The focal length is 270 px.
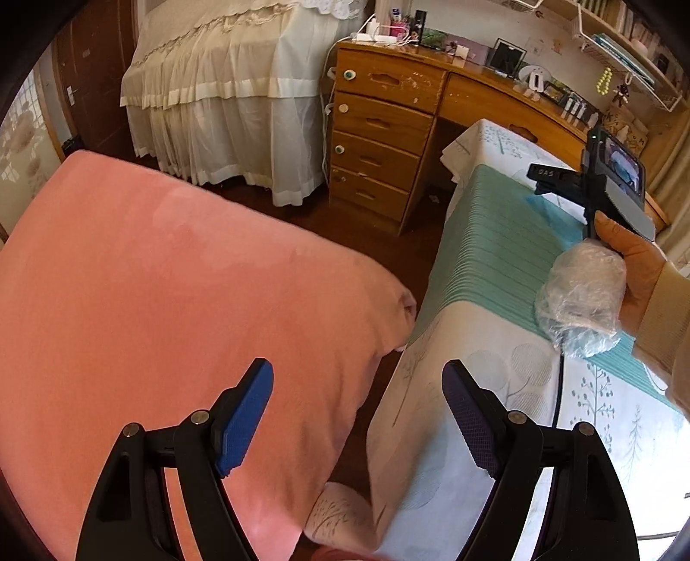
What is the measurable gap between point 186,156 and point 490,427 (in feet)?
5.686

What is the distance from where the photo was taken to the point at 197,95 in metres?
0.822

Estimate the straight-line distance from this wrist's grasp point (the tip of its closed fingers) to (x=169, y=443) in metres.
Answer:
0.093

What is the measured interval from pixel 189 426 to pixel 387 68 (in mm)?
1064

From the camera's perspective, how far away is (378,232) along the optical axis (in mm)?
1207

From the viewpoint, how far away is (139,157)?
1.435 metres

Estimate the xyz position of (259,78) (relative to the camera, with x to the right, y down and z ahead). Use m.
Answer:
(-0.360, -0.843, 0.770)

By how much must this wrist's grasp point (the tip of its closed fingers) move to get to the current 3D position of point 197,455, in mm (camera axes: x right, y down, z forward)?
(-37, 6, -83)

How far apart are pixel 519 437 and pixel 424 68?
3.352 feet

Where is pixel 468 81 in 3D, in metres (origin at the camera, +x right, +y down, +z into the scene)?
(0.404, -0.705, 0.631)

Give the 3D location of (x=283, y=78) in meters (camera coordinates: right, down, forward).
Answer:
(-0.253, -0.800, 0.752)

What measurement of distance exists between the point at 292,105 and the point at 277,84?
119 mm

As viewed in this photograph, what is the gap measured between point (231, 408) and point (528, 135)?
1.082 m

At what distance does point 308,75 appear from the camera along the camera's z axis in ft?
2.524

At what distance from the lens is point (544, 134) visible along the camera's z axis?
635 millimetres

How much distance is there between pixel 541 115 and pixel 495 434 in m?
1.039

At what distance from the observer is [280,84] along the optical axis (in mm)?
768

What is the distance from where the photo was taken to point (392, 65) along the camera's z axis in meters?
0.685

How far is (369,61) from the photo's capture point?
0.698 m

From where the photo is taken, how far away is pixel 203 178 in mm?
1257
